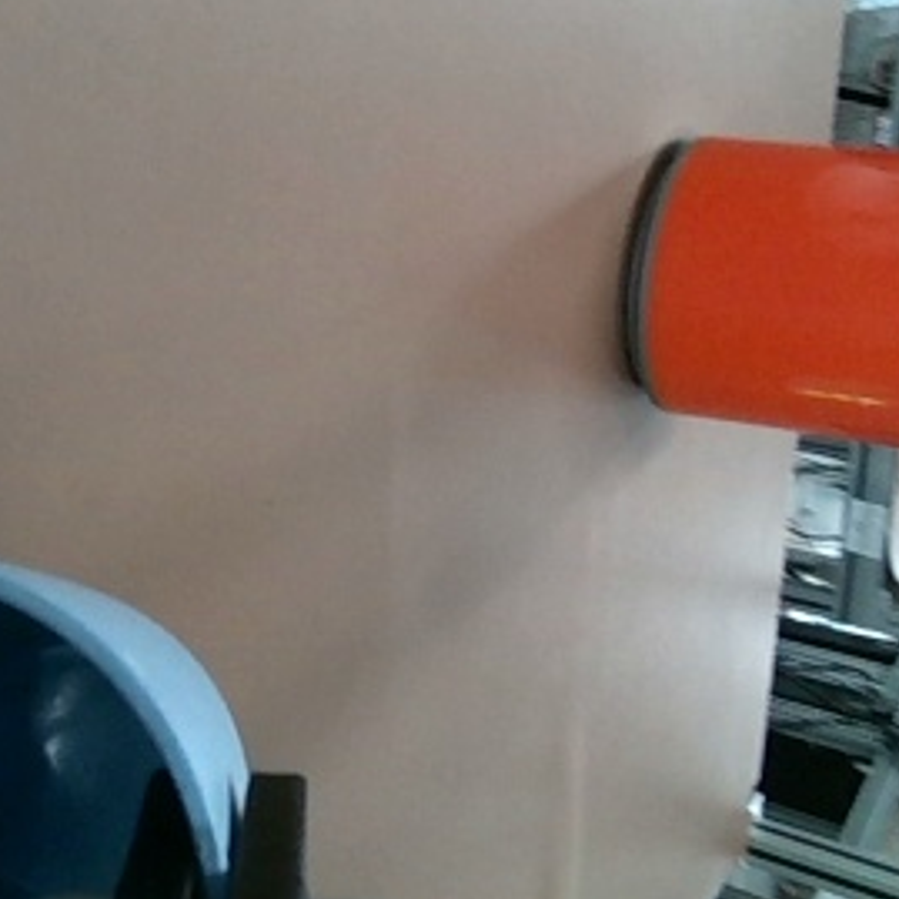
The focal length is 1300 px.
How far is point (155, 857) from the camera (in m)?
0.141
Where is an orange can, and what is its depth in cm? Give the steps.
Pixel: (813, 285)
Endpoints: (816, 432), (839, 149)
Span in pixels = √((839 - 816)² + (432 - 149)²) = 284 px
True span ≈ 16.6 cm
Depth = focal length · true span / span in pixels = 1300 · 16.6 / 284 = 76.0 cm
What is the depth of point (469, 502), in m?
0.660
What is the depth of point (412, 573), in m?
0.618
